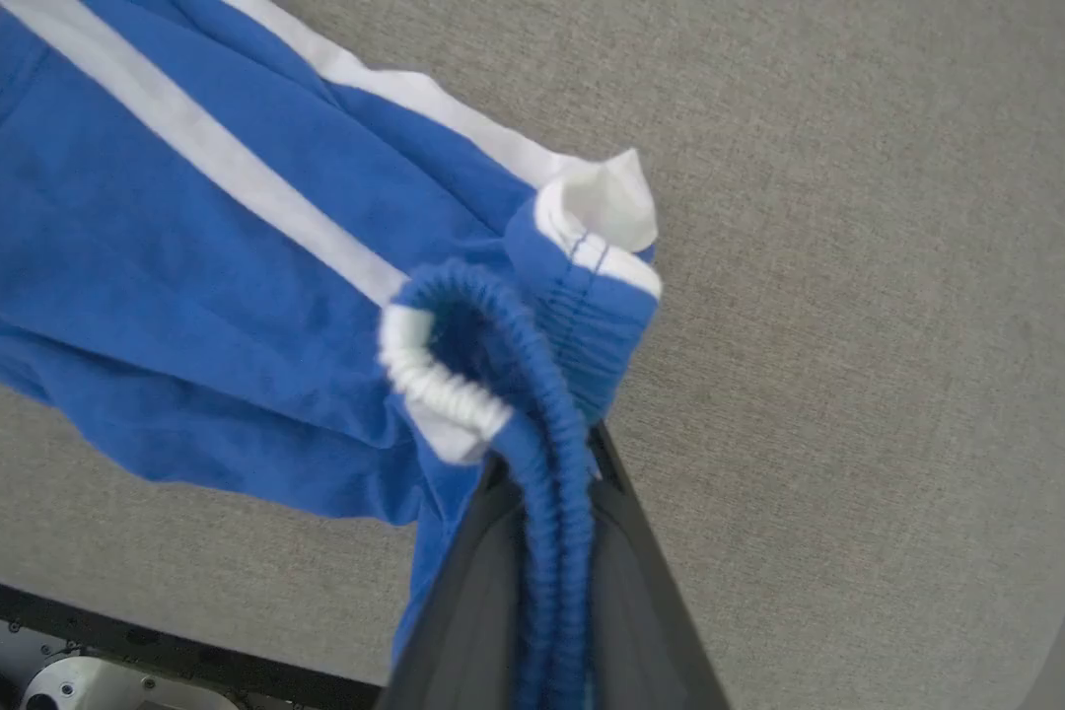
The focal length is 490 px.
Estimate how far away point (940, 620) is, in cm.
23.5
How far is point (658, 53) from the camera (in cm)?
18.3
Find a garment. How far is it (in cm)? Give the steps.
Position in the image: (198, 183)
Edge pixels: (128, 469), (382, 71)
Size in pixels = √((382 - 128)² + (469 - 71)²) = 472 px
True size ≈ 14.9 cm
Depth = focal length · true size / size in pixels = 490 · 14.9 / 472 = 15.5 cm
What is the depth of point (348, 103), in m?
0.15
